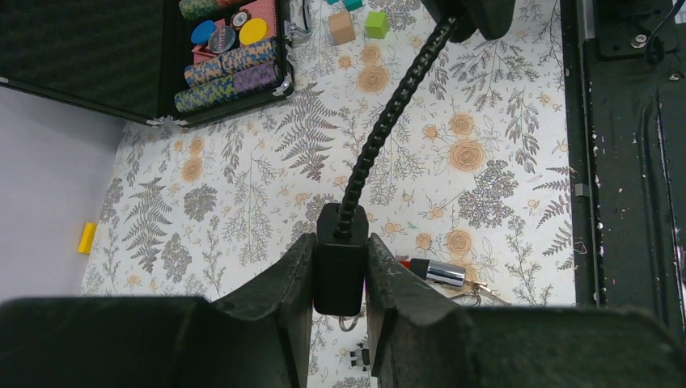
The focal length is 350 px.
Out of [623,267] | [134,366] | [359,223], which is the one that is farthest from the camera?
[623,267]

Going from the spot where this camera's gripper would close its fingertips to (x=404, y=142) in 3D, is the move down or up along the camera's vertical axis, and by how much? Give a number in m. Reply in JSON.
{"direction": "up", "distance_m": 0.090}

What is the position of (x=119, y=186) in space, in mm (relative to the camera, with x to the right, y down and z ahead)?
(-390, -20, 597)

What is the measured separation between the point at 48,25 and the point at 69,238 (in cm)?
32.1

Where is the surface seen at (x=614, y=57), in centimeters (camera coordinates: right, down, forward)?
(30.5, -15.8, 38.9)

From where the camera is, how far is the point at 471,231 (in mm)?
398

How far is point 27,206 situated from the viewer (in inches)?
20.06

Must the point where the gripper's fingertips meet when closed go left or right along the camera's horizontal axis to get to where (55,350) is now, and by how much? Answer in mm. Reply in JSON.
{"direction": "left", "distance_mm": 24}

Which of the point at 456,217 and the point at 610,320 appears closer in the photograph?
the point at 610,320

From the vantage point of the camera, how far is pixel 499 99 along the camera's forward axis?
0.425 metres

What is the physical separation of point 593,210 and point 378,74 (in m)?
0.311

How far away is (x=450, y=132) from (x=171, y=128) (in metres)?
0.459

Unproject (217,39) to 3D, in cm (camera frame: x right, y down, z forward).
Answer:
(-21.3, -26.5, 57.7)

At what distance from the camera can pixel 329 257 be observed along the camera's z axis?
117 millimetres

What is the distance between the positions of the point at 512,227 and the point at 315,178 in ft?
0.830

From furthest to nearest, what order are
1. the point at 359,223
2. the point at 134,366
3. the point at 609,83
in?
the point at 609,83
the point at 359,223
the point at 134,366

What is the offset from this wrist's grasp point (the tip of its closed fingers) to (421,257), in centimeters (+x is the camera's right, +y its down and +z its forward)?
(9.2, 5.1, 25.9)

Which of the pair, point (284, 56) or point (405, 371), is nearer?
point (405, 371)

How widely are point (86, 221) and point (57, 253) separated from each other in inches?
2.56

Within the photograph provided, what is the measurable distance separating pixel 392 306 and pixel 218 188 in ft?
1.636

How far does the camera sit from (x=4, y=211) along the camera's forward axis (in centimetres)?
48.5

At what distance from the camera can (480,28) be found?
0.337 feet

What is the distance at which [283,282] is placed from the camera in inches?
3.57

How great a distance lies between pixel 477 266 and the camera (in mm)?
386

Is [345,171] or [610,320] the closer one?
[610,320]

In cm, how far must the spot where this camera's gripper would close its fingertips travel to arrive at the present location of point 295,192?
34.1

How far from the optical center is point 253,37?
0.543 m
